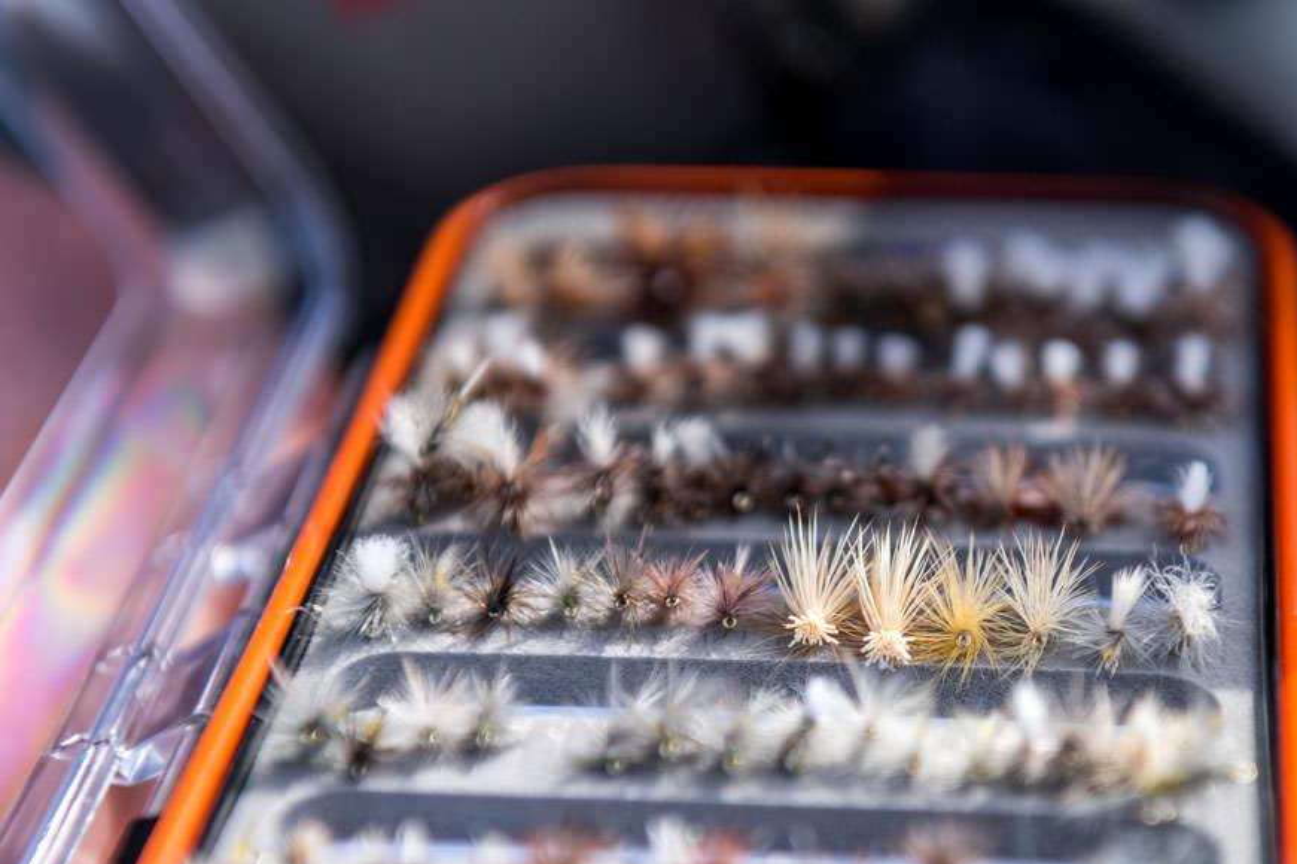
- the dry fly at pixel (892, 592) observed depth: 21.8 cm
